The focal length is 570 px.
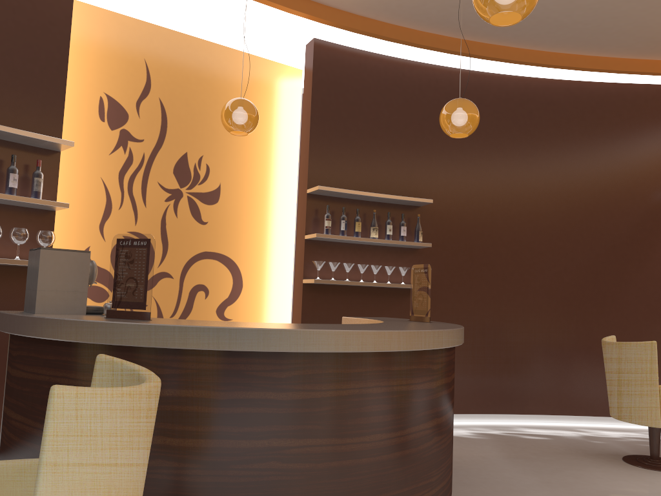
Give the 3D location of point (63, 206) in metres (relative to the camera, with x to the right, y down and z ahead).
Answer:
(-1.87, -0.29, 4.02)

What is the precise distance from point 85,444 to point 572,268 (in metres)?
5.89

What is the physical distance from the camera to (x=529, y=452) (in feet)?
16.1

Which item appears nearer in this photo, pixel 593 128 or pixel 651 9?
pixel 651 9

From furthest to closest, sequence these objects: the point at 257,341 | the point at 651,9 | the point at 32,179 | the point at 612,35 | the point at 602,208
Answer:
the point at 602,208 → the point at 612,35 → the point at 651,9 → the point at 32,179 → the point at 257,341

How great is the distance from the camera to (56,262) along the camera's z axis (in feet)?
9.75

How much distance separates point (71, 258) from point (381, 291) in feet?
11.1

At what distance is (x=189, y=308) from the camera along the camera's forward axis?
5.58 meters

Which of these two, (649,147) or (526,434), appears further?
(649,147)

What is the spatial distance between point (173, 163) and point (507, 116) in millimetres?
3615

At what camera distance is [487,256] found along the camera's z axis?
6.15m

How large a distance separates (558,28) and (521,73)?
2.83 feet

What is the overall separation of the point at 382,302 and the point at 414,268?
1.61 m

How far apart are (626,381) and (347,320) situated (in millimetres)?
2296

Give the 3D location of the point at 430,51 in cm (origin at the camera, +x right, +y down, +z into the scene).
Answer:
(105, -207, 604)

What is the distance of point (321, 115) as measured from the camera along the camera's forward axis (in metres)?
5.65

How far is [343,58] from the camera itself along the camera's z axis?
5.79m

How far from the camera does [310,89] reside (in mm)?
5637

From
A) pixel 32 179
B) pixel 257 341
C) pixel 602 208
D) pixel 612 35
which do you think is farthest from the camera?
pixel 602 208

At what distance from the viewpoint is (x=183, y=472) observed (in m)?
2.43

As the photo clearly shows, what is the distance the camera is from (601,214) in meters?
6.33

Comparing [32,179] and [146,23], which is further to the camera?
[146,23]

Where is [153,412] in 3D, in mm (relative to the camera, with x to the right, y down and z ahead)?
(-494, 458, 1597)
